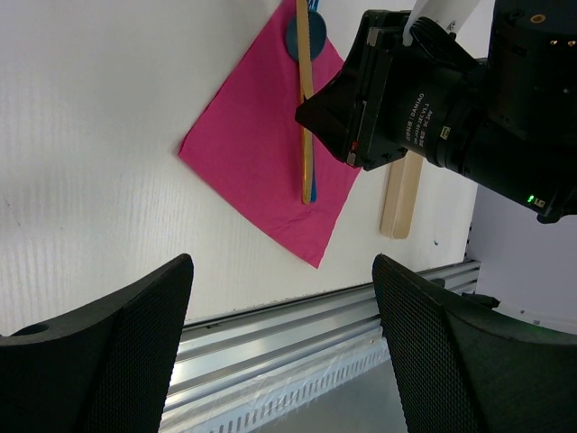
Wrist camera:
Between the surface at (96, 237) and the surface at (144, 306), how far is it in cm? Leave out the unit.
17.2

I want to know how far the surface at (156, 289) is from the camera. (Unit: cm) Leave out the unit.
10.6

How far does the camera sit from the surface at (144, 306) in cm? Leave out the unit.
9.6

Determine whether the surface at (269, 198) or the surface at (179, 188) is closer to the camera.
surface at (179, 188)

Depth estimate for the surface at (290, 367), please. (Unit: cm) Leave out the unit.
41.0

